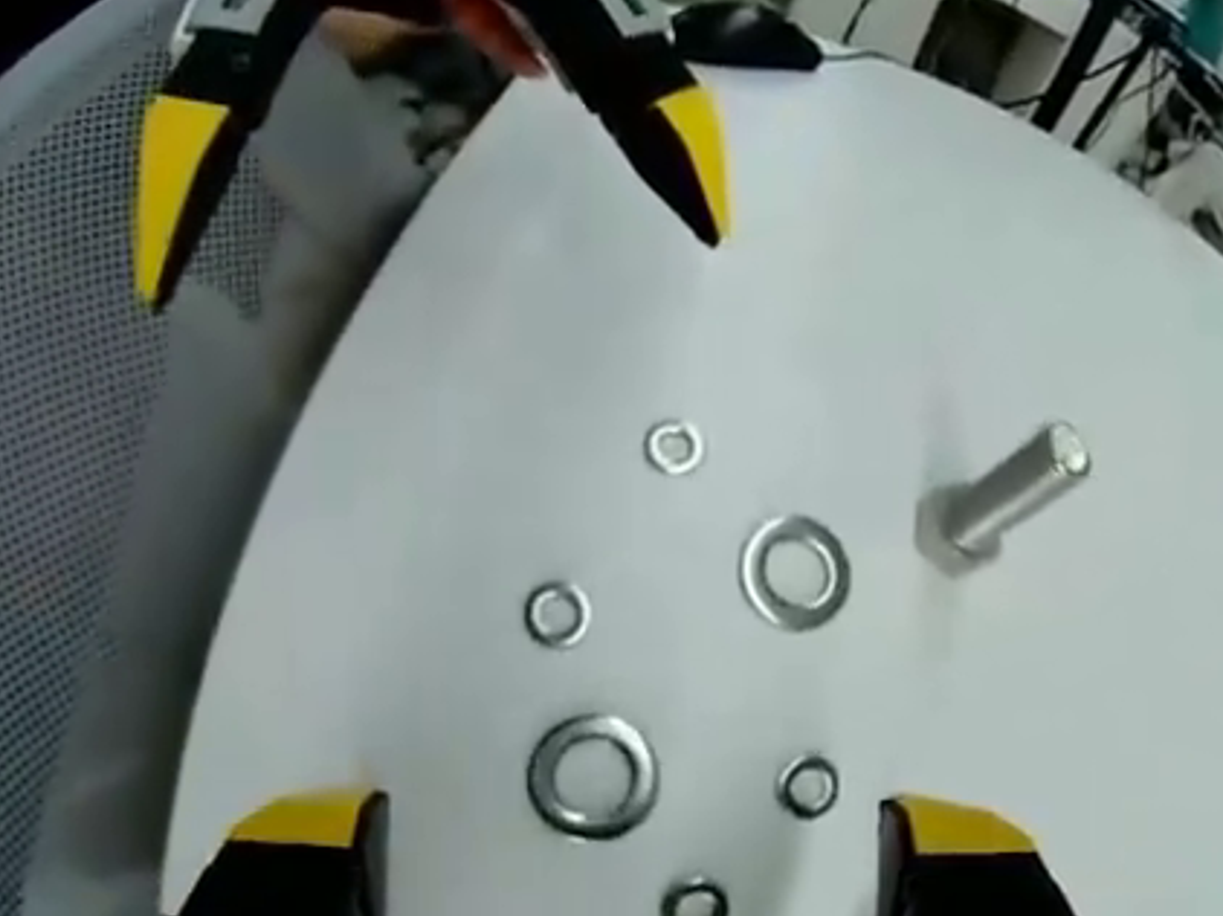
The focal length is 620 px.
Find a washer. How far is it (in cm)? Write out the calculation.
Location: (569, 818)
Endpoints: (528, 776), (659, 776)
Size in the image = 659 − 528 = 131 px
Real size ≈ 3.6 cm
Distance from the camera = focal length × real size ÷ size in the image = 620 × 3.6 ÷ 131 = 17.0 cm
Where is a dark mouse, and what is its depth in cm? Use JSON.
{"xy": [723, 30], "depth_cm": 28.3}
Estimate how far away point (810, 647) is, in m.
0.178
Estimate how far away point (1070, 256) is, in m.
0.266
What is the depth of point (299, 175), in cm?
19.5
